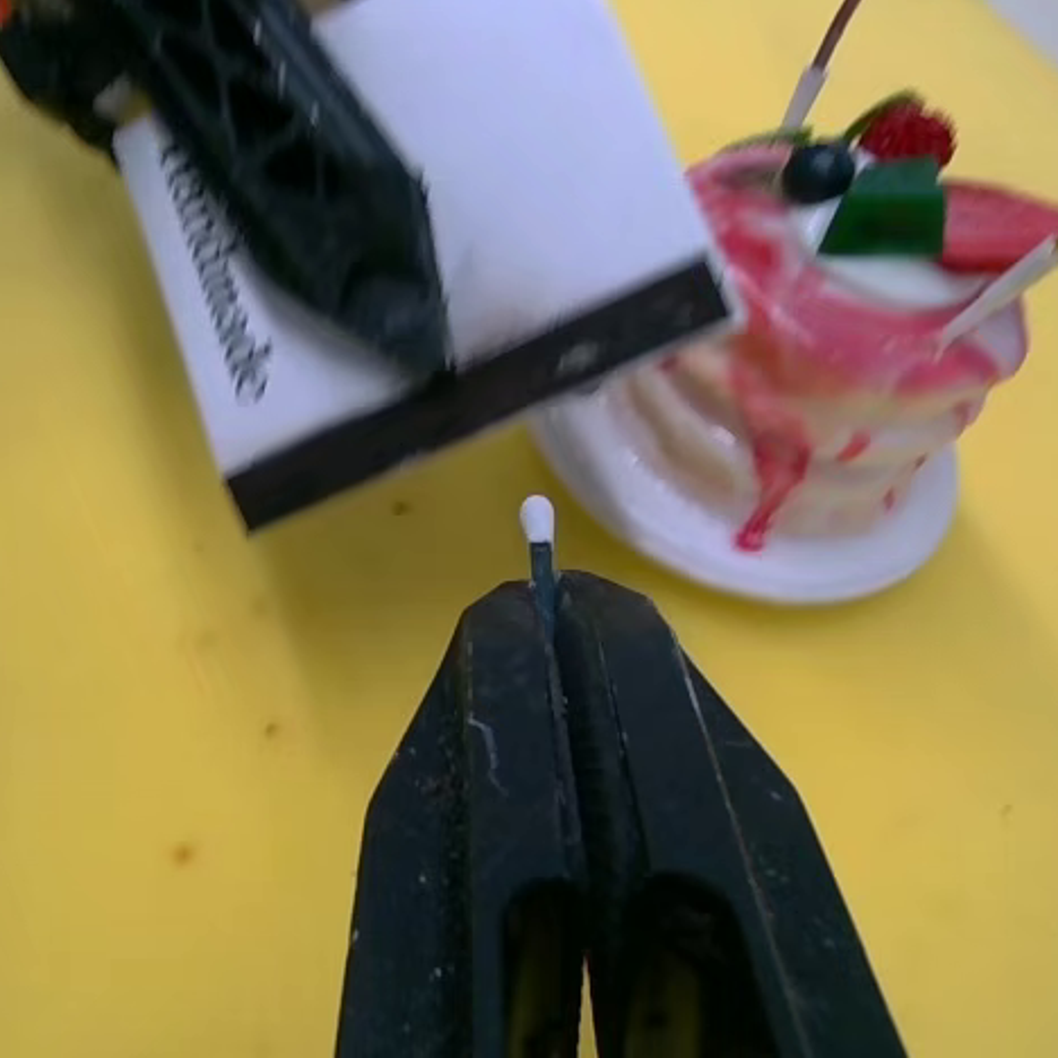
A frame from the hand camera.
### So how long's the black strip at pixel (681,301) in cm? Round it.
8 cm or so.

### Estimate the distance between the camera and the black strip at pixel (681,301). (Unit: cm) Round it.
It's about 13 cm away.

